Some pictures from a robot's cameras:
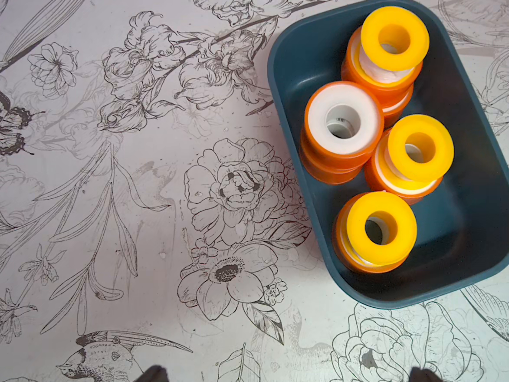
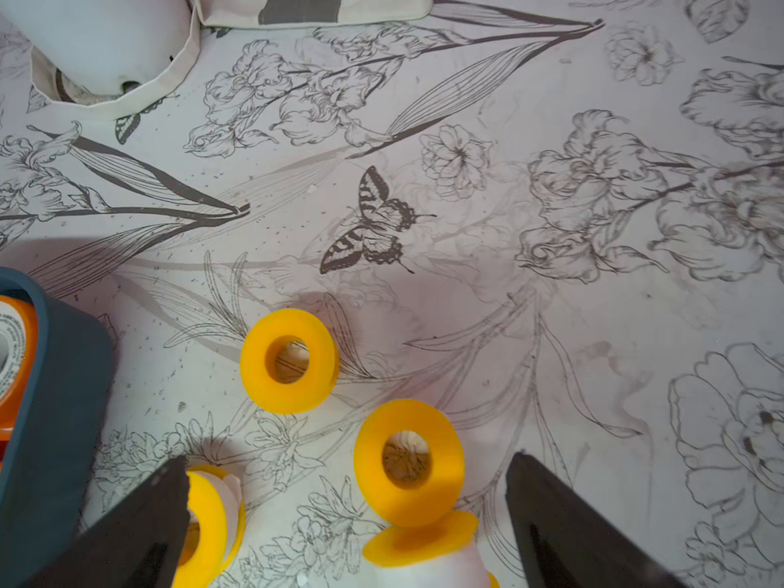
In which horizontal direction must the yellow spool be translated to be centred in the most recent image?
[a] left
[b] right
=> b
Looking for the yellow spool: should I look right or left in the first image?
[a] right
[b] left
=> a
